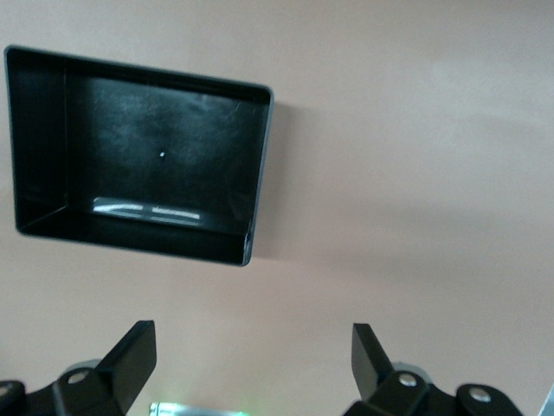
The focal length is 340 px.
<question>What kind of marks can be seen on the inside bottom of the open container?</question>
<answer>It has faint, cloudy smudges and scuffs, along with a small pale speck.</answer>
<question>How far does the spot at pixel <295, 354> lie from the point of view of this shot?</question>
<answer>24.0 inches</answer>
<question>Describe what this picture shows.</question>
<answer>A black rectangular open-topped bin sits on a pale beige surface, with two dark gripper fingers and part of a shiny, green-tinged object at the bottom edge.</answer>
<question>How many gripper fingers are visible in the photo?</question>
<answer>There are two gripper fingers visible.</answer>
